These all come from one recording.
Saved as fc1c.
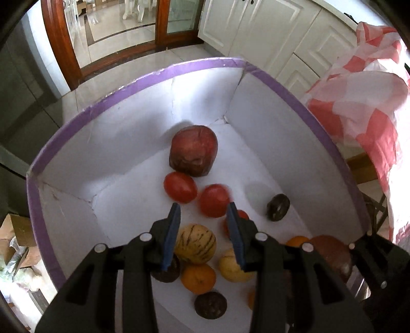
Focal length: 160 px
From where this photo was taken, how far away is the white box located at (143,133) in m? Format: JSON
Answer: {"estimate_m": 0.160}
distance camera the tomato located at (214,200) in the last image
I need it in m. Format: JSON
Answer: {"estimate_m": 0.164}
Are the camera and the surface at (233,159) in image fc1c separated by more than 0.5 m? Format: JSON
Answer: {"estimate": false}
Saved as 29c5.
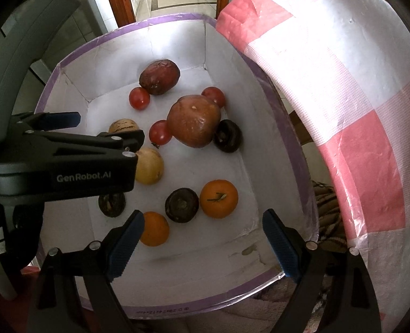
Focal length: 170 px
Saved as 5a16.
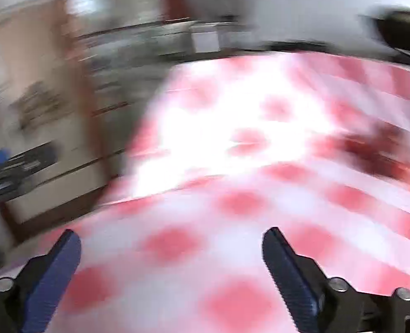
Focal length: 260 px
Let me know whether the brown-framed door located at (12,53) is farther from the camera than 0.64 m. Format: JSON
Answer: {"estimate": true}
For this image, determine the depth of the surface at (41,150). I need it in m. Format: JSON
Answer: {"estimate_m": 0.170}
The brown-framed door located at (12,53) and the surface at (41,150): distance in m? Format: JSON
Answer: {"estimate_m": 1.546}
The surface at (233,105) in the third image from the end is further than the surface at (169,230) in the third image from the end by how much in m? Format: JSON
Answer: {"estimate_m": 0.116}
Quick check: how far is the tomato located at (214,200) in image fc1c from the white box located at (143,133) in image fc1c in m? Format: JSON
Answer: {"estimate_m": 0.105}
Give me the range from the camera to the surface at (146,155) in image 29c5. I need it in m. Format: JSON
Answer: {"estimate_m": 0.179}
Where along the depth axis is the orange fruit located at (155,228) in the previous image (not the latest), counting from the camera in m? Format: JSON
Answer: {"estimate_m": 0.163}
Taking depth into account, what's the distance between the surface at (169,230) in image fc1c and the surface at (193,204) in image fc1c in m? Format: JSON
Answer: {"estimate_m": 0.104}
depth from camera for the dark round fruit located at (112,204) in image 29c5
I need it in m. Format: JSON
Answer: {"estimate_m": 0.179}
